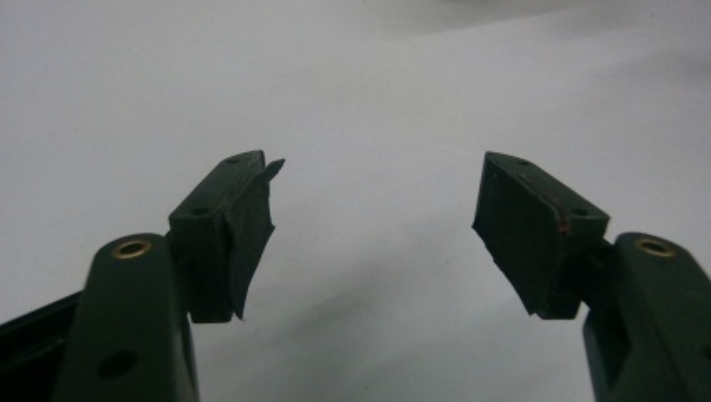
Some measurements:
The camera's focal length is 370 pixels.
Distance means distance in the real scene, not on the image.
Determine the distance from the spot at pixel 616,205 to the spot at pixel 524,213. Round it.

11 centimeters

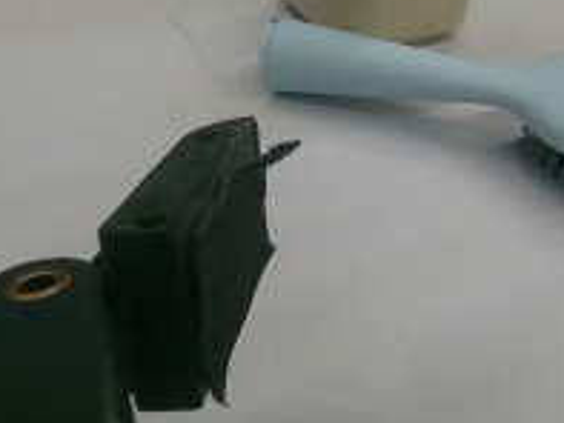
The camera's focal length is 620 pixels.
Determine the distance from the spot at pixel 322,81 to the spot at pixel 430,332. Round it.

12 centimeters

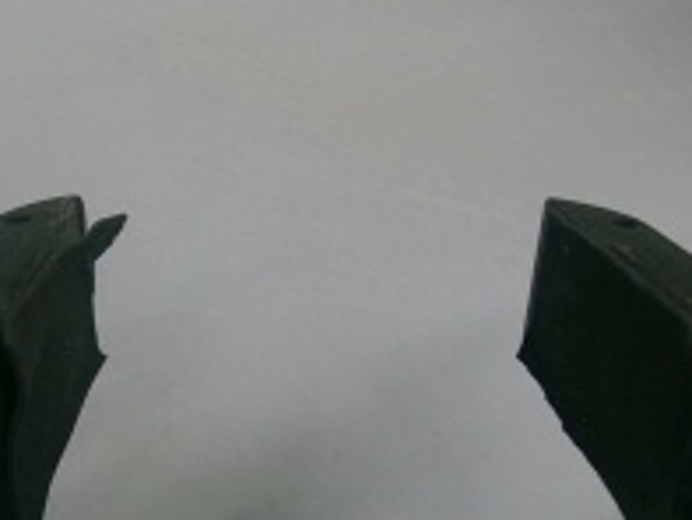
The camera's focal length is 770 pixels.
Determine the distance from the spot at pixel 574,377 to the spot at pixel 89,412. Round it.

9 centimeters

